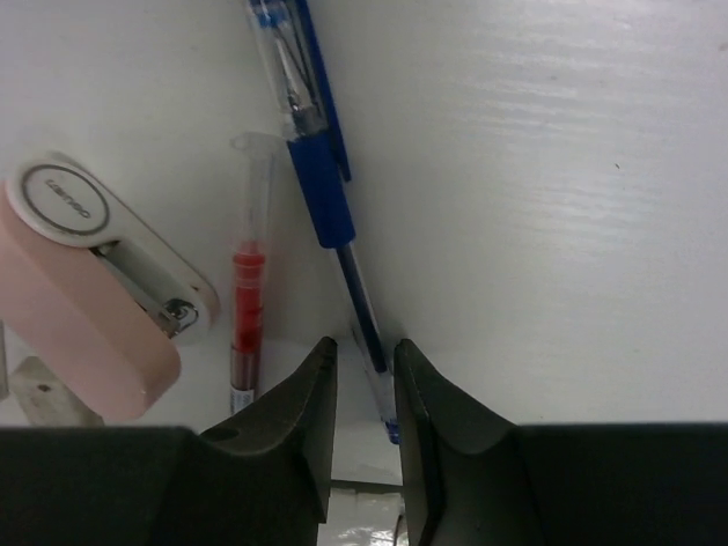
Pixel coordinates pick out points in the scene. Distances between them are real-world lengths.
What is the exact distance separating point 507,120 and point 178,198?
0.086 meters

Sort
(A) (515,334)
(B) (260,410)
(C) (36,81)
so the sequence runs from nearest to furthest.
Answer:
(B) (260,410), (C) (36,81), (A) (515,334)

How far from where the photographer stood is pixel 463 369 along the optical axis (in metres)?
0.145

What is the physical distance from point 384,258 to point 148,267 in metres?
0.066

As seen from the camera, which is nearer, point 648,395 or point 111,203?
point 111,203

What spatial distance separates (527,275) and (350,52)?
0.073 meters

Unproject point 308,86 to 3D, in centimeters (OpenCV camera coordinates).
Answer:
(-1.2, -4.2, 10.2)

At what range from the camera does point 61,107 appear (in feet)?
0.371

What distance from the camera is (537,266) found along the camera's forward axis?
123 millimetres

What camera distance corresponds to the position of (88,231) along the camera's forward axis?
11.4 centimetres

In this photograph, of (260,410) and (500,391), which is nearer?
(260,410)

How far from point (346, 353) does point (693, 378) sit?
10.9 cm

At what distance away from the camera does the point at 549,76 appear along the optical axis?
9.9cm

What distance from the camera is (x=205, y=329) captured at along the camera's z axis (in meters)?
0.140

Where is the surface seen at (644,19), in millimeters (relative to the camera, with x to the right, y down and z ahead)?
(57, -52, 91)

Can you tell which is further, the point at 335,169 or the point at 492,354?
the point at 492,354

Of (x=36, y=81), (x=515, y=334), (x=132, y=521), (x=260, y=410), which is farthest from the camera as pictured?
(x=515, y=334)

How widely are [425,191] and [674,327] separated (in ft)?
0.277

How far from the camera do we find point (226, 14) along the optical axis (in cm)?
9.9

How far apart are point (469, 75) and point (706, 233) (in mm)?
74

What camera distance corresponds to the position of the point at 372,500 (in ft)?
0.608

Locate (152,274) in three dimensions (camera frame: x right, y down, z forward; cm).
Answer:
(-5.9, 0.0, 12.8)

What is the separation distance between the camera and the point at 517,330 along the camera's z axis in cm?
13.5
